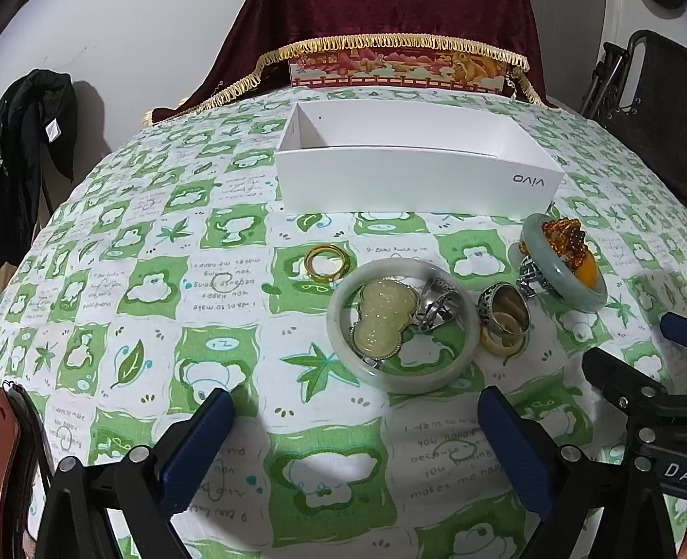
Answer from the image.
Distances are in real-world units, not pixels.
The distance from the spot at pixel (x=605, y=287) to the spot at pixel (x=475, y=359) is 11 cm.
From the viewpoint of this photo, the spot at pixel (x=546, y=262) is 13 cm away.
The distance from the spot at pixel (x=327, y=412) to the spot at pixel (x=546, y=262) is 13 cm.
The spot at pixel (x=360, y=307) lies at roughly 14 cm from the camera.
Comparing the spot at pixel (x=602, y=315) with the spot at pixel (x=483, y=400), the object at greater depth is the spot at pixel (x=602, y=315).
